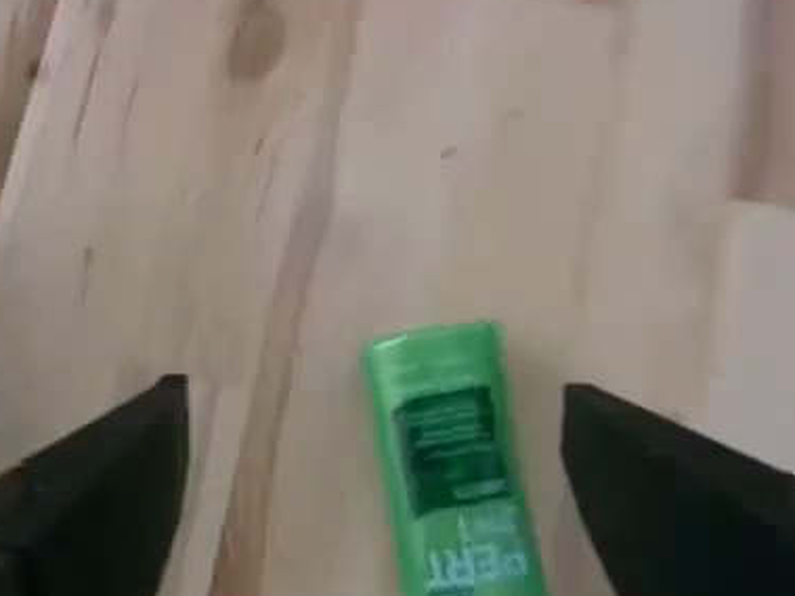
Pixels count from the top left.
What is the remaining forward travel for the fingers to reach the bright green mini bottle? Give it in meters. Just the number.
0.054
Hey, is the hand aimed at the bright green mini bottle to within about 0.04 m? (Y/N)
N.
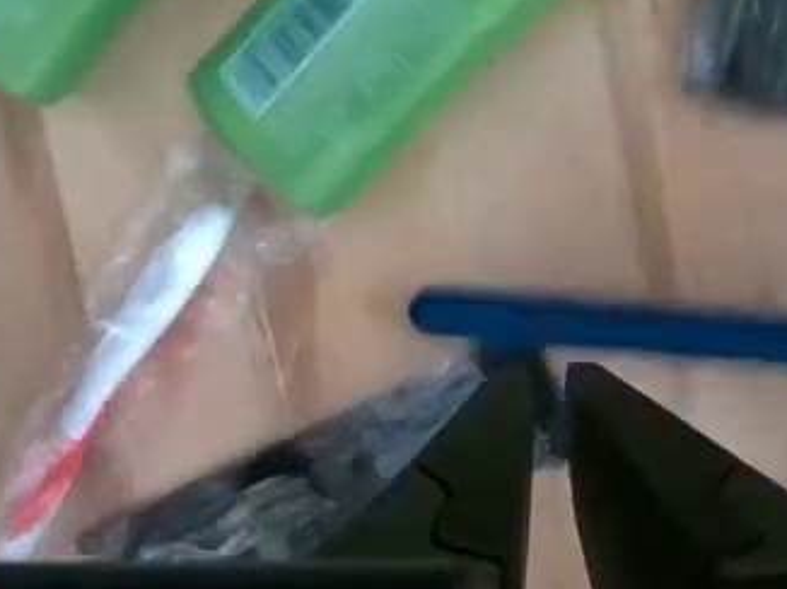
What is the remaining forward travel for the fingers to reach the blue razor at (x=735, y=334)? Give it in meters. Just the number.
0.032
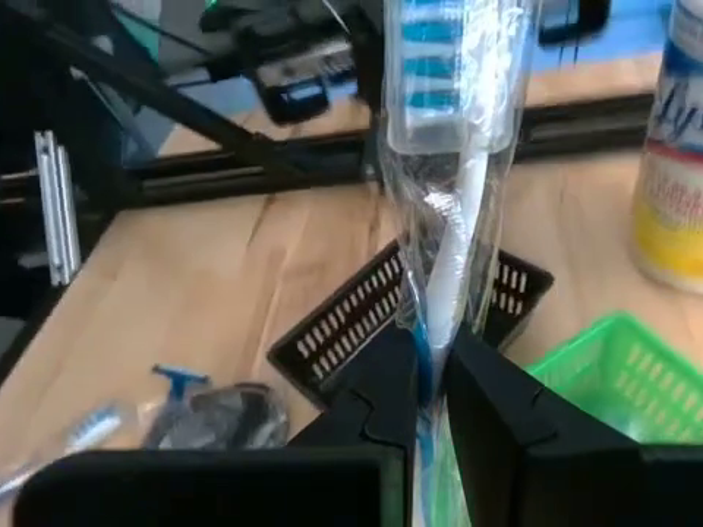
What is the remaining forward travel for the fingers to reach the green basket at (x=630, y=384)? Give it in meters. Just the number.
0.141
